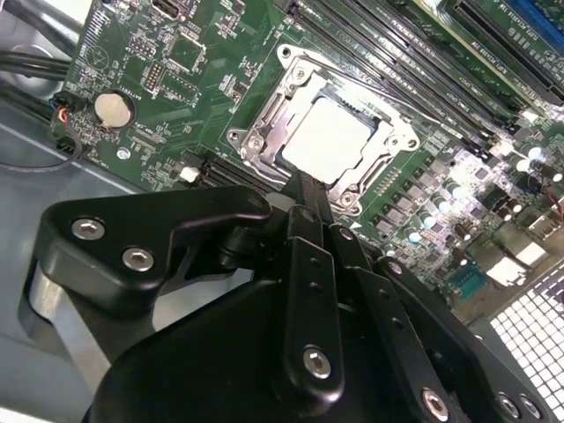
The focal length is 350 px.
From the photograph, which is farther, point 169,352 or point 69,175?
point 69,175

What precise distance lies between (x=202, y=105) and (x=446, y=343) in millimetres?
173

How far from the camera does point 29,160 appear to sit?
0.194 metres

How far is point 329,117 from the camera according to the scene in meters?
0.201

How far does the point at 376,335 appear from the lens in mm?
79

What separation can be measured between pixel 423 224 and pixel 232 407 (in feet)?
0.695

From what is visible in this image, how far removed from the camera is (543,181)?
0.227m

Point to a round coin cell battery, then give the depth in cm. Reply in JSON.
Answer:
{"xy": [113, 109], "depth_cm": 19.8}

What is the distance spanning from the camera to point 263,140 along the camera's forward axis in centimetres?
20.9

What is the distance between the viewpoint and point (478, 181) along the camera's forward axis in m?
0.232

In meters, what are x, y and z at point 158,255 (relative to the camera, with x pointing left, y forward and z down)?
(0.026, 0.074, 0.010)

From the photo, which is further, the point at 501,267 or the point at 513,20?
the point at 501,267

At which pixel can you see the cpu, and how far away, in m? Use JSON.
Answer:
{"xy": [330, 140], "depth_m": 0.208}

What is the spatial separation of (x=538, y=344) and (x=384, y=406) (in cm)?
20.2

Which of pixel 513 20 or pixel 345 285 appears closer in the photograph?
pixel 345 285

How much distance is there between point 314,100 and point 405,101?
0.180 feet

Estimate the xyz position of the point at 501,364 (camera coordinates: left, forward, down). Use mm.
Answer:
(-57, 89, 40)

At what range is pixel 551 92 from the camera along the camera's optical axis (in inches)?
7.70

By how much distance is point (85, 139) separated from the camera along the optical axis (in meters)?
0.213
